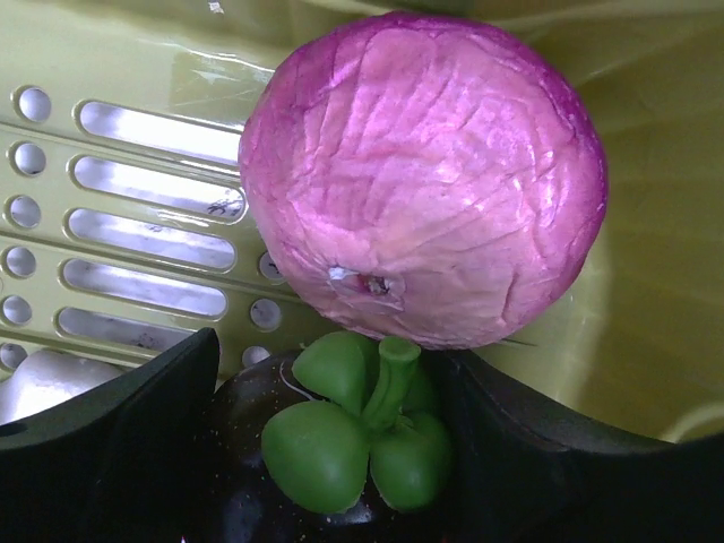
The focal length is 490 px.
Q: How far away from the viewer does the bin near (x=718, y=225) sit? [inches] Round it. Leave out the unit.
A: 4
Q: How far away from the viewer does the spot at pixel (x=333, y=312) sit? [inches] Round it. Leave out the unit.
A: 4
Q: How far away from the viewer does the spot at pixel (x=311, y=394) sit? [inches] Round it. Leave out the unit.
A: 4
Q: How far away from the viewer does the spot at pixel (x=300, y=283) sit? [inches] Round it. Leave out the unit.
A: 4
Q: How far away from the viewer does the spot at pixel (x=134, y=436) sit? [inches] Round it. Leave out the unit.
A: 3
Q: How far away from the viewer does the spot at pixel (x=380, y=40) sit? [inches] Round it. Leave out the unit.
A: 3
